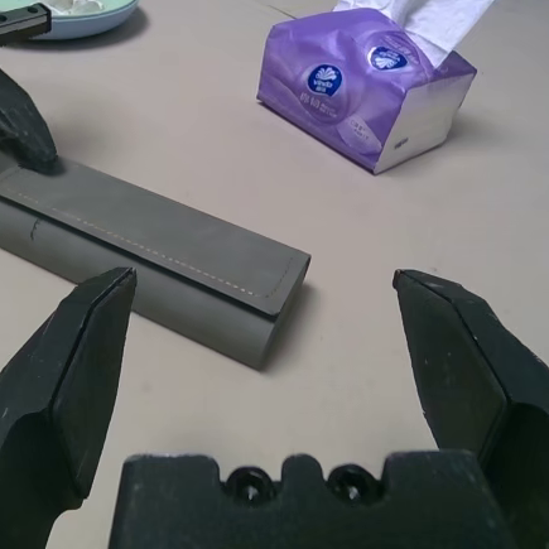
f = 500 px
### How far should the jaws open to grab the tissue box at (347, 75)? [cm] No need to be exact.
9 cm

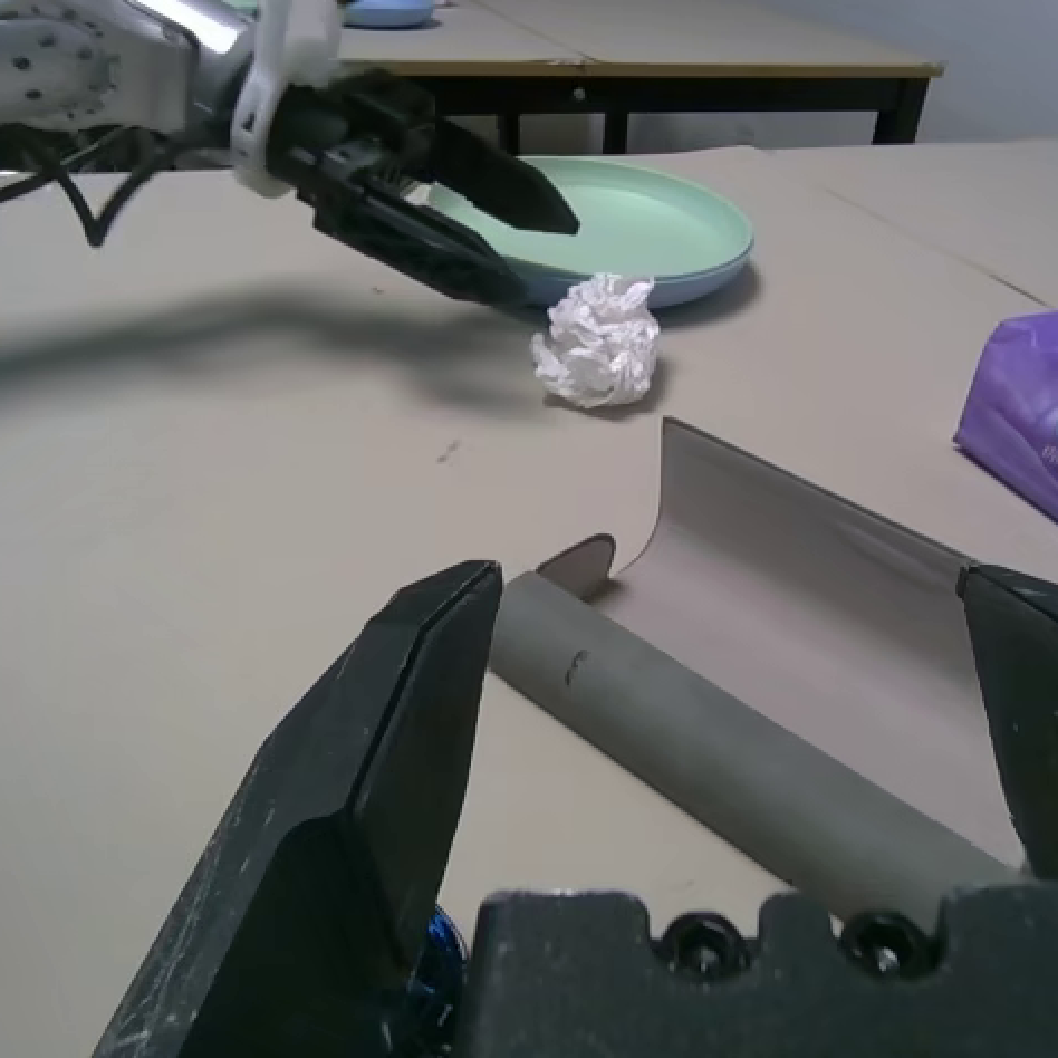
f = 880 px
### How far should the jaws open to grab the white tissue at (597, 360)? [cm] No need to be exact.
6 cm

